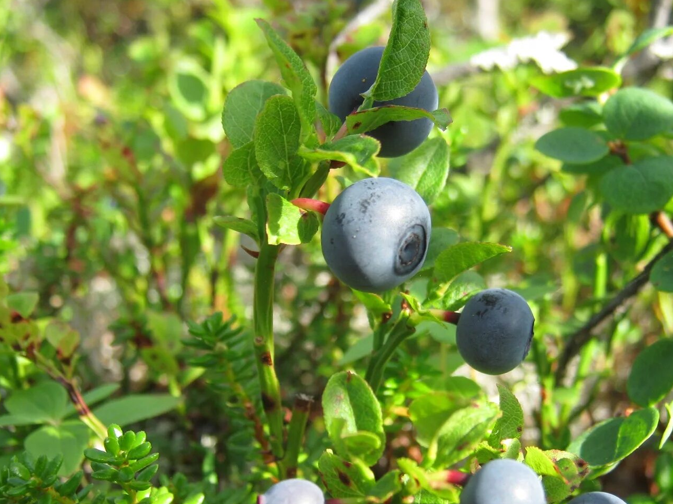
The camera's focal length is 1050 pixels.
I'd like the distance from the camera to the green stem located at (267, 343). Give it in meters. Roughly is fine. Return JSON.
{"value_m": 0.10}
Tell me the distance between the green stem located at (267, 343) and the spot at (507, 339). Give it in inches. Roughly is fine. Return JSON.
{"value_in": 1}
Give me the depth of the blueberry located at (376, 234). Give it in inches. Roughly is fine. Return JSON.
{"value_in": 3}
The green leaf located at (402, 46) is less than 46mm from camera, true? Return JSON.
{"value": false}
